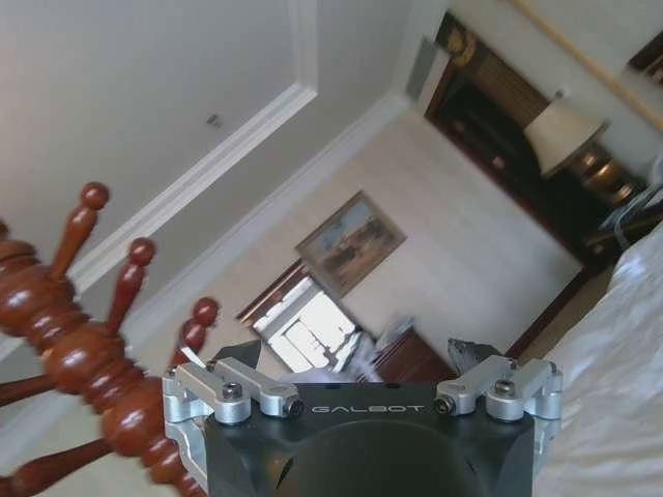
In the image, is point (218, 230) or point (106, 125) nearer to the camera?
point (106, 125)

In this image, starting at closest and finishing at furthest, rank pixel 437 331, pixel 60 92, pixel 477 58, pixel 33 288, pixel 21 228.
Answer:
pixel 33 288 < pixel 60 92 < pixel 21 228 < pixel 477 58 < pixel 437 331

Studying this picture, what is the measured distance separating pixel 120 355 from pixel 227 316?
10.376ft

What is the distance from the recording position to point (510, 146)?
3.758m

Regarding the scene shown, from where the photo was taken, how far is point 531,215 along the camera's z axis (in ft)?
12.169

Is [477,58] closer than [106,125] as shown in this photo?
No

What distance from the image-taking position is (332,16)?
2.354 m

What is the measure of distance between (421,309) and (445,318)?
0.758ft

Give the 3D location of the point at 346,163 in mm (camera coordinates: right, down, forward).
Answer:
(127, -851, 3837)

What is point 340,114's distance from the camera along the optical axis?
3.510 m

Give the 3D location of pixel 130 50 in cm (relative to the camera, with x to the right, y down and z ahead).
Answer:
(-84.7, -85.0, 169.0)

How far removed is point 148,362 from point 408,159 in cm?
293.4

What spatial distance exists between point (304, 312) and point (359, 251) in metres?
0.733

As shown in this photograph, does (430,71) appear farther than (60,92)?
Yes

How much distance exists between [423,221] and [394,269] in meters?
0.533

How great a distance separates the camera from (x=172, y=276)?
3.463m

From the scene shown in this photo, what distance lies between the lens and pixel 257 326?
3.457 m

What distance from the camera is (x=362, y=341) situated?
10.188 ft

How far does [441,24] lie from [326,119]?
1095 mm

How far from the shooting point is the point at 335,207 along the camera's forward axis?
3745mm

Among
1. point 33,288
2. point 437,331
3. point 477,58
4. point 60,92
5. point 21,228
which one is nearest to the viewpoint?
point 33,288

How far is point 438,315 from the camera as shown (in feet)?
11.725

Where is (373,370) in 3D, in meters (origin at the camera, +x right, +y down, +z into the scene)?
(0.292, 0.842, 2.946)
